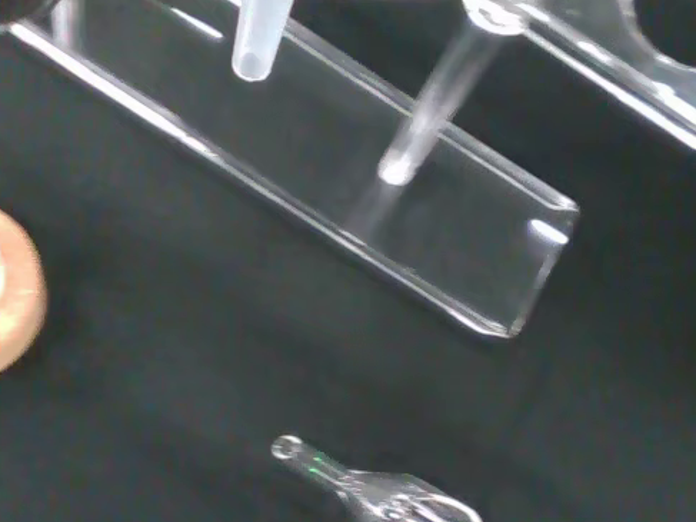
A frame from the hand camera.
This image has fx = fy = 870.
Depth of point 576,261 from the viewer? 48.8 cm
How far away does point 678,72 sit from the point where this was shot? 30.4 cm
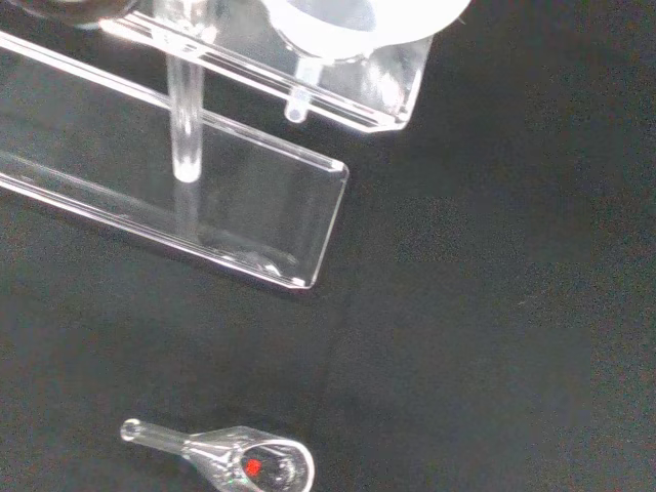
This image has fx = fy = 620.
Depth of point 328,147 from the viewer? 44.2 cm
How far away does point 238,149 sit from the point where this was shot? 42.4 cm
